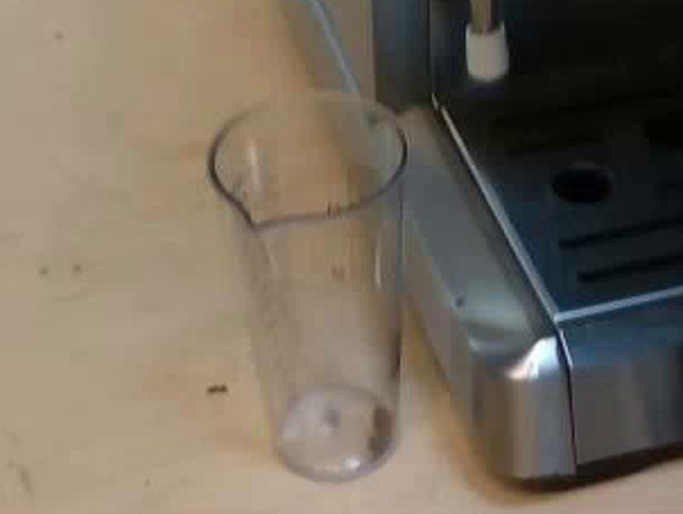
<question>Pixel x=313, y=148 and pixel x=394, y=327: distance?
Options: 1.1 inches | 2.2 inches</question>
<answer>2.2 inches</answer>
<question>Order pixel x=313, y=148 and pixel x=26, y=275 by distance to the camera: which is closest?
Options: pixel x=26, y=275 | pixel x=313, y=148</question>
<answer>pixel x=313, y=148</answer>
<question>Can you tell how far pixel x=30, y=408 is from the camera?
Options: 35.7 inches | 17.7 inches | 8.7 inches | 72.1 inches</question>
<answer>17.7 inches</answer>
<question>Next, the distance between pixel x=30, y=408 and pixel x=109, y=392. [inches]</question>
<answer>1.0 inches</answer>
